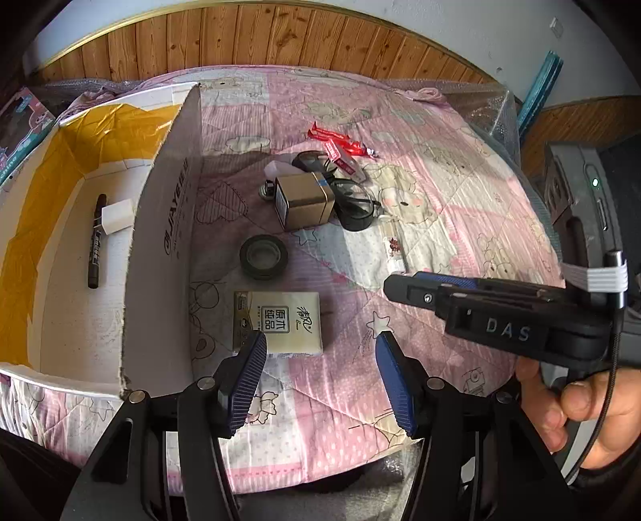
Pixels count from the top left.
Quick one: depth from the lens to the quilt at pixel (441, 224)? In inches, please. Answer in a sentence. The quilt at pixel (441, 224) sits about 13.3 inches away.
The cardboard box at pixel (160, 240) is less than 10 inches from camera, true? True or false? true
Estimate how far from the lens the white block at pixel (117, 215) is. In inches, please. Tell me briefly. Estimated at 8.0 inches.
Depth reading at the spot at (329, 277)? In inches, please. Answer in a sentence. The depth is 10.0 inches.
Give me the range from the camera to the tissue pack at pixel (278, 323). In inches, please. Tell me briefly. 7.7 inches from the camera.
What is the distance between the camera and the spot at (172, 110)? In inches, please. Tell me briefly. About 8.3 inches from the camera.
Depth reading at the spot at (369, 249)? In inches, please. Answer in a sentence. It's 11.1 inches away.
